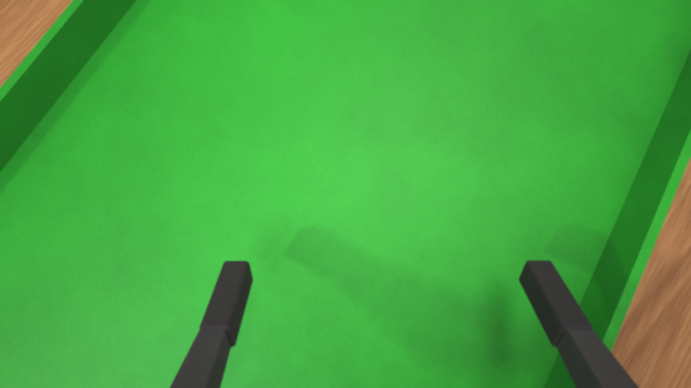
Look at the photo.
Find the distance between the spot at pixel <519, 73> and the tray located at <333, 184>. 7.3cm.
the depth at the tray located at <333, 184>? 11.0cm.
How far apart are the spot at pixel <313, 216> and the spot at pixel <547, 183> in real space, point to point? 7.4cm.
